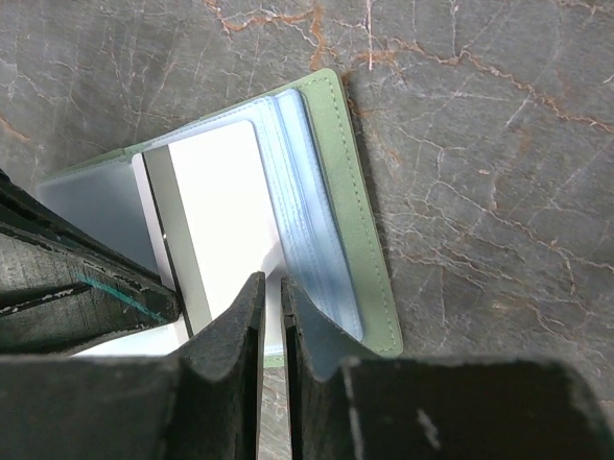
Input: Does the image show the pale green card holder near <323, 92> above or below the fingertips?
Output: Above.
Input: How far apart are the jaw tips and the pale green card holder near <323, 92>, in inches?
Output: 2.8 inches.
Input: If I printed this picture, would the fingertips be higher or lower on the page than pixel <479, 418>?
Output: Higher.
